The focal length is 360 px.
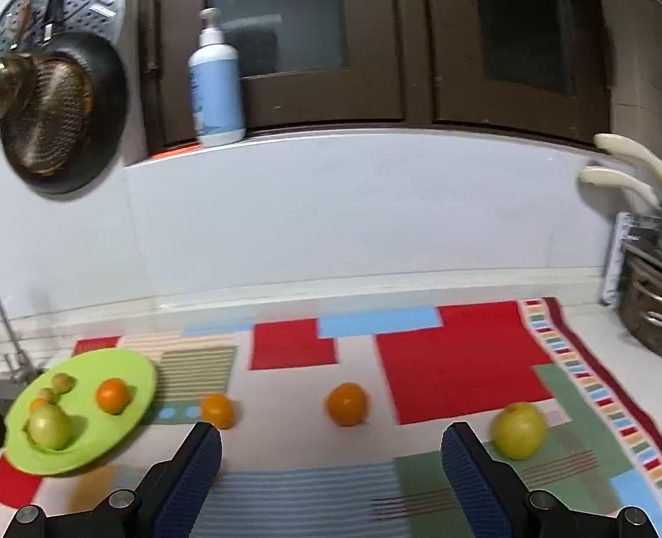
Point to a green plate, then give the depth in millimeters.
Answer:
(134, 372), 375 millimeters

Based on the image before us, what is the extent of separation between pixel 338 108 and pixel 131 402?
44.7cm

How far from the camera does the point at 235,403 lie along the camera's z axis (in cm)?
34.5

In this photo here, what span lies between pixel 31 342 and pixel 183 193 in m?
0.40

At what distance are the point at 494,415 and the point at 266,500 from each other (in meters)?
0.23

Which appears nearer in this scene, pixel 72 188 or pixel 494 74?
pixel 72 188

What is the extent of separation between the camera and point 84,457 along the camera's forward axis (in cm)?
24.5

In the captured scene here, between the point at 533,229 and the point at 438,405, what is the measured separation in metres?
0.31

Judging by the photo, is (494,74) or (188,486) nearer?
(188,486)

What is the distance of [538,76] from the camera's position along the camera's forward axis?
1.466 ft

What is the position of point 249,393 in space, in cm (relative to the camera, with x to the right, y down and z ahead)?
(-8.7, 13.0, 35.9)

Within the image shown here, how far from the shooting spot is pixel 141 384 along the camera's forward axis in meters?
0.35

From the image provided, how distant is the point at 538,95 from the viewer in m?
0.46

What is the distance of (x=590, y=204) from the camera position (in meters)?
0.46

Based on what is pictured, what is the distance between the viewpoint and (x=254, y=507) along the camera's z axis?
227 mm

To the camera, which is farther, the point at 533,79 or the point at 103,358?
the point at 533,79

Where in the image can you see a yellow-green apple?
[520, 431]

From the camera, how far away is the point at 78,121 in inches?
12.99

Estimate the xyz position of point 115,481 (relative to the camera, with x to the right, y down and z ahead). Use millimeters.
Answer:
(-198, 183, 241)

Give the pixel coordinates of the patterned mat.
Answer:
(443, 370)
